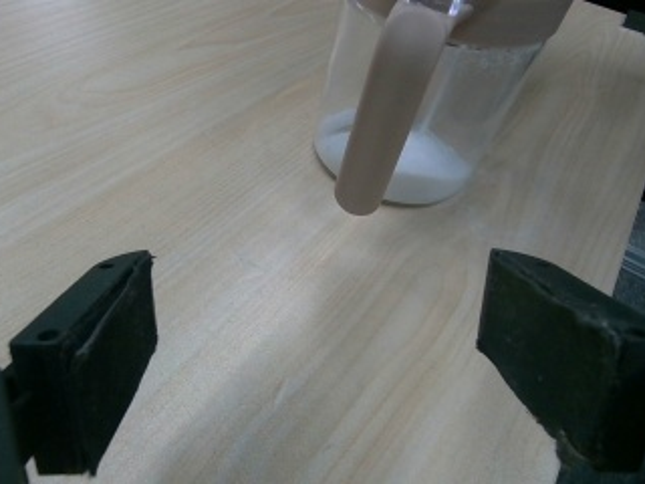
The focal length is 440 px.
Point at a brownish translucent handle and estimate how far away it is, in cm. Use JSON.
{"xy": [416, 31], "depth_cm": 11.9}
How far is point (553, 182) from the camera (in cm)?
22.6
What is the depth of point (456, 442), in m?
0.134
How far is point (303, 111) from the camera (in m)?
0.240
